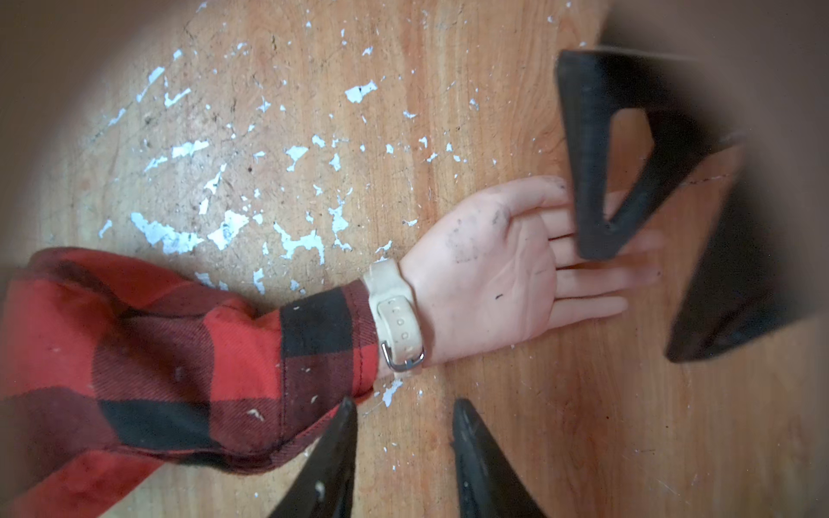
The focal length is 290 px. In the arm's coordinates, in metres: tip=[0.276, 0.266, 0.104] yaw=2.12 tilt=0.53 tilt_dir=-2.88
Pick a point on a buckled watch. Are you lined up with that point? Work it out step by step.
Buckled watch: at (397, 313)
Going straight down, the gripper lands at: (392, 372)
Offset right in the image ≈ 0.003 m
Offset up in the image ≈ 0.025 m
Image right, in the arm's axes = (cos(yaw), sin(yaw)) = (cos(2.12), sin(2.12)) = (-0.522, 0.853)
Image up, in the arm's axes = (-sin(yaw), cos(yaw)) = (-0.853, -0.522)
Move = offset right × image right + offset up × image up = 0.003 × (-0.522, 0.853) + 0.025 × (-0.853, -0.522) = (-0.023, -0.010) m
Goal = tip + move = (0.276, 0.266) + (-0.023, -0.010) = (0.253, 0.256) m
Distance to move = √((-0.023)² + (-0.010)²) = 0.025 m
Lined up (within 0.02 m)? 0.025 ≥ 0.02, so no
